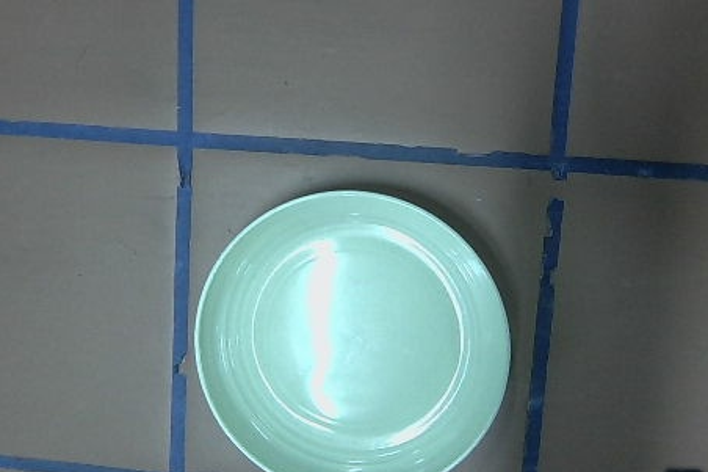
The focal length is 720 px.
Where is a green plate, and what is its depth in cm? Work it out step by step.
Pixel: (351, 345)
Opposite edges: (195, 344), (509, 344)
Size in the image = 509 - 195 = 314 px
Physical size ≈ 20.5 cm
Distance = focal length × physical size / size in the image = 720 × 20.5 / 314 = 47.0 cm
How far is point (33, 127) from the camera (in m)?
0.485
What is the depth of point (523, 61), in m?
0.449
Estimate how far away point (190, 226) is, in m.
0.485
